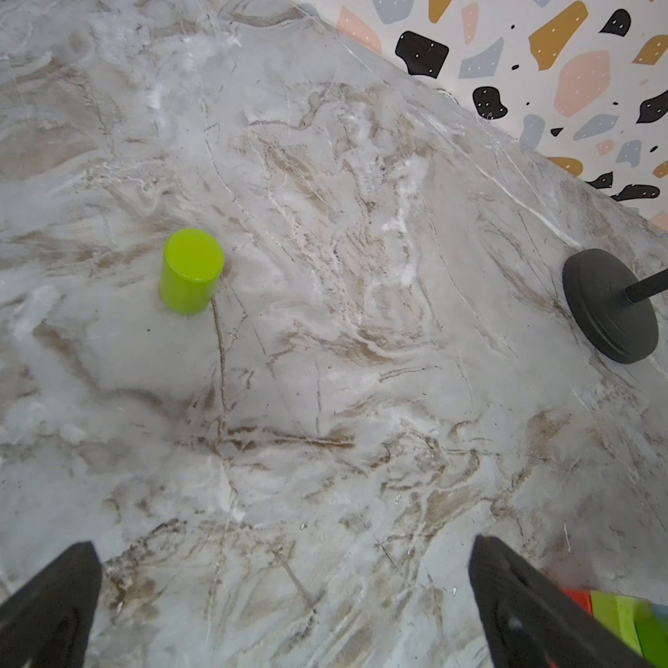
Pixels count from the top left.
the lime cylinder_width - 3 cm
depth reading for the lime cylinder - 19 cm
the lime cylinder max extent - 4 cm
